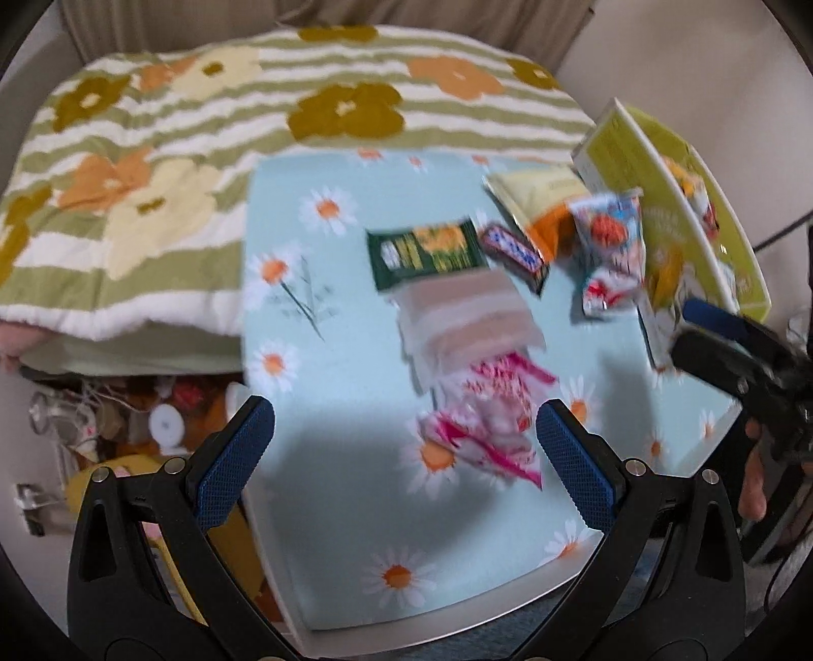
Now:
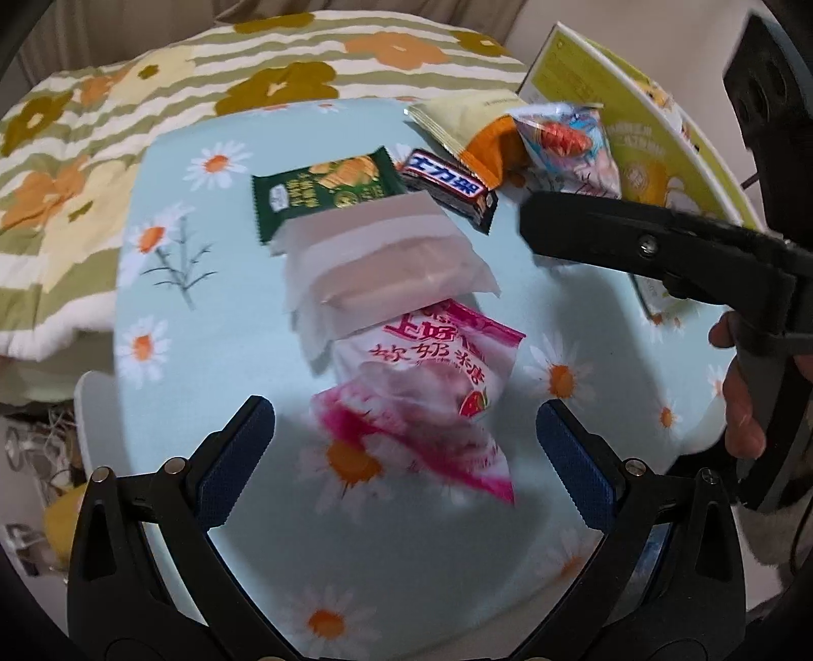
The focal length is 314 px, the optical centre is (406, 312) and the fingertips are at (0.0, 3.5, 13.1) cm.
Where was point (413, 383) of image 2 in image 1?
[492, 408]
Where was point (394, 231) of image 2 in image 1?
[484, 305]
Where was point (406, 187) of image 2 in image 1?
[486, 257]
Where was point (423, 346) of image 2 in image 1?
[495, 383]
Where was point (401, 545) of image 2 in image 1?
[460, 515]
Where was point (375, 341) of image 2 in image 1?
[464, 377]
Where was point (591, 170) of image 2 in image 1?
[623, 259]
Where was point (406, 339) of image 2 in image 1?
[484, 377]
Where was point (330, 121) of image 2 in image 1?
[422, 182]
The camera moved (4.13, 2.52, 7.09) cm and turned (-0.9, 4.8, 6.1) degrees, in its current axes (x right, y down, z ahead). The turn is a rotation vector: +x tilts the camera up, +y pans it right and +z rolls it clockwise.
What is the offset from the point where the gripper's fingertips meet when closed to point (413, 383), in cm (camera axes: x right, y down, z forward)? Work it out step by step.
Same point in image 1: (492, 408)
Lens distortion: too large to triangulate
Depth by eye ≈ 11.8 cm
Right of the camera = (x - centre x) * depth / focal length = (413 - 406) * 11.8 / 314 = 0.3 cm
Down from the camera = (y - centre y) * depth / focal length = (383 - 312) * 11.8 / 314 = 2.7 cm
From the fingertips = (right, down, depth) - fingertips = (0.3, 2.7, 11.8) - (0.0, 3.5, 13.1) = (0.3, -0.8, -1.3) cm
Would the fingertips close on that exact spot? maybe
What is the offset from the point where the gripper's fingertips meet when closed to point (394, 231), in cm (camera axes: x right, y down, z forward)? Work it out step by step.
Same point in image 1: (484, 305)
Lens distortion: small
Without the rotation = (484, 305) rotated by (0.9, -4.8, -6.1) degrees = (455, 293)
Shift in y = 293 - 231 = 62 px
Pixels from centre = 293 - 312 = -19 px
Depth = (focal length * move down - pixels from centre * move ahead) / shift = (314 * 2.52 - (-19) * 7.09) / 62 = (791.28 - (-134.71)) / 62 = 925.99 / 62 = 14.9 cm
Right of the camera = (x - centre x) * depth / focal length = (394 - 406) * 14.9 / 314 = -0.6 cm
Down from the camera = (y - centre y) * depth / focal length = (231 - 312) * 14.9 / 314 = -3.8 cm
From the fingertips = (right, down, depth) - fingertips = (-0.6, -3.8, 14.9) - (0.0, 3.5, 13.1) = (-0.6, -7.3, 1.8) cm
Would the fingertips close on that exact spot? no
